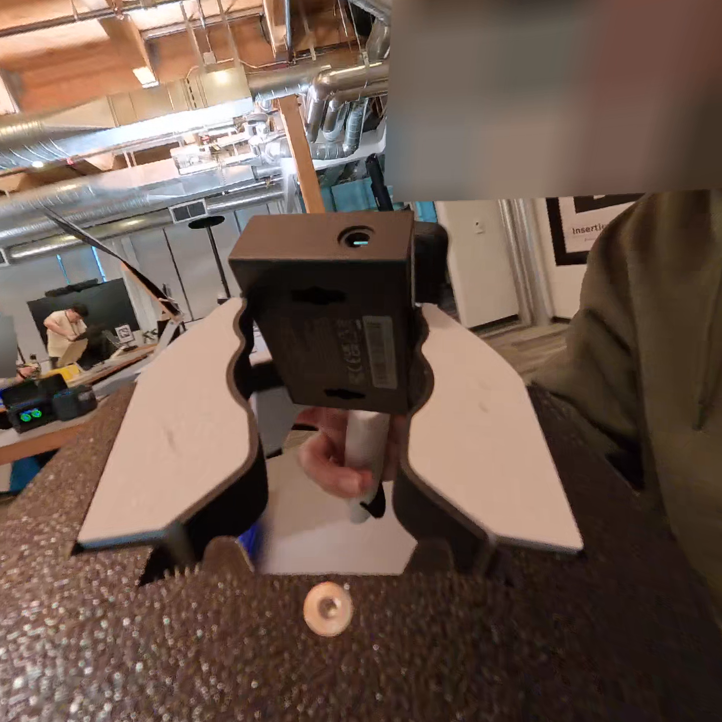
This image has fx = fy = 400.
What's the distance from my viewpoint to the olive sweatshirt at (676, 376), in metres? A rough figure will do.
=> 0.32
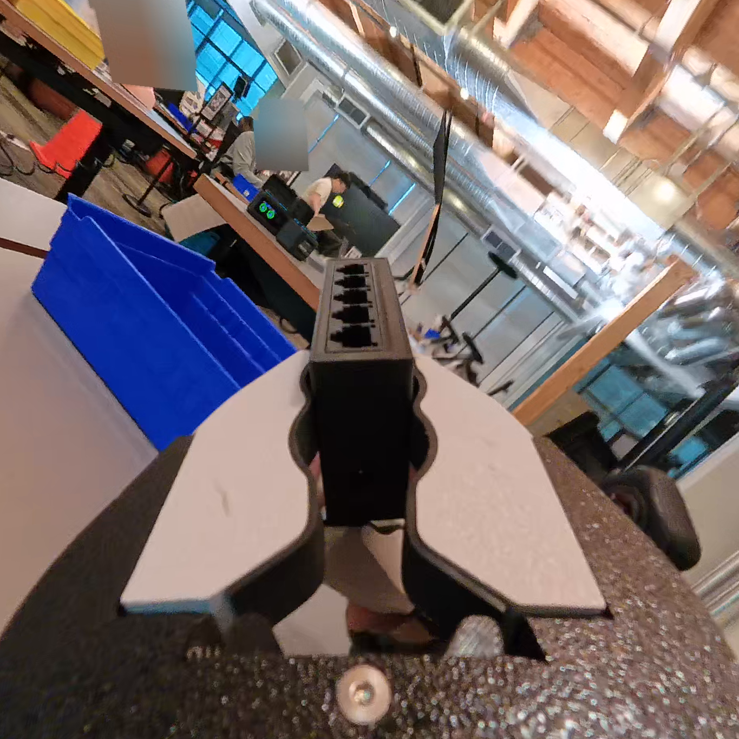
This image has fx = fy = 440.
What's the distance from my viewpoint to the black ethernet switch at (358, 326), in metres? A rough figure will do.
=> 0.11
